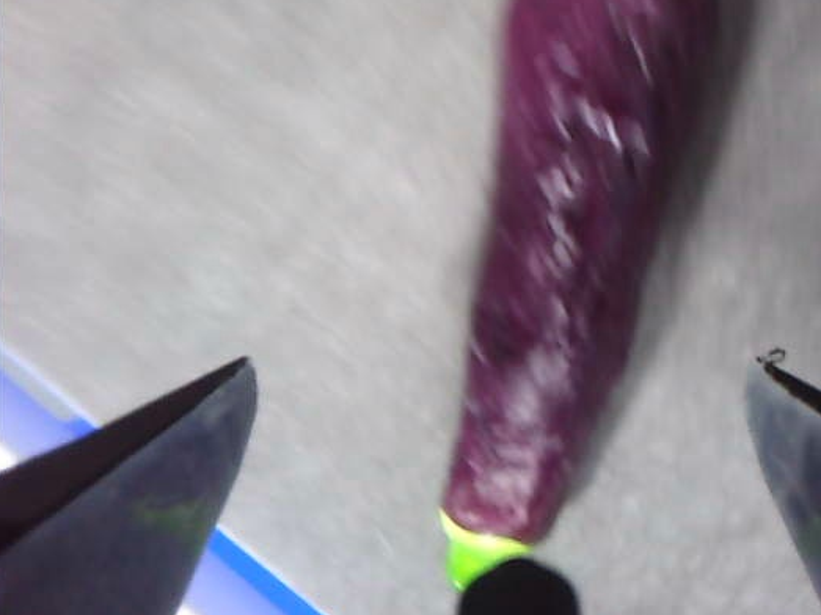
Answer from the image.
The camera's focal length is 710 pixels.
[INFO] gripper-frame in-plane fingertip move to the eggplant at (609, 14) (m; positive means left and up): (-0.019, 0.064)
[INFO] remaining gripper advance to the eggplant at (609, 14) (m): 0.026
